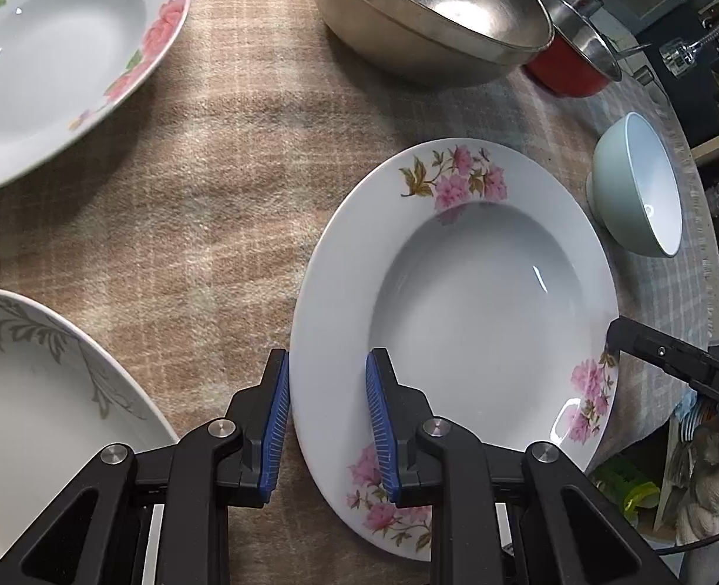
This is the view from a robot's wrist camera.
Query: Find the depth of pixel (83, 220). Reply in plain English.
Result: The range from the camera to pixel (83, 220) is 11.8cm.
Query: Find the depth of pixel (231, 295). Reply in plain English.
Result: The range from the camera to pixel (231, 295) is 14.0cm.
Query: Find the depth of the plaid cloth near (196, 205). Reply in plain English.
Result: The range from the camera to the plaid cloth near (196, 205) is 13.7cm.
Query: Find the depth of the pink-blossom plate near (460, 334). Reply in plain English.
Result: The range from the camera to the pink-blossom plate near (460, 334) is 16.3cm.
